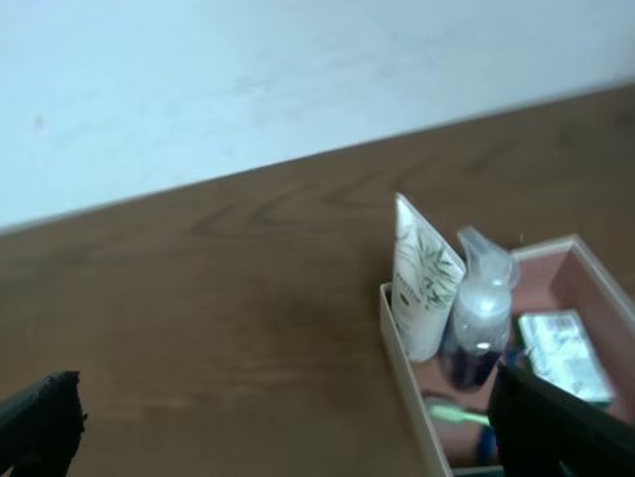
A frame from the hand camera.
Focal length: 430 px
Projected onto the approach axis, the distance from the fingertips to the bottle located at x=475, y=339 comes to 20.9 cm.
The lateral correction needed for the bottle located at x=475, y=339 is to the right.
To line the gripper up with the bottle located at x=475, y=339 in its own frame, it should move 16.3 cm to the right and 15.7 cm down.
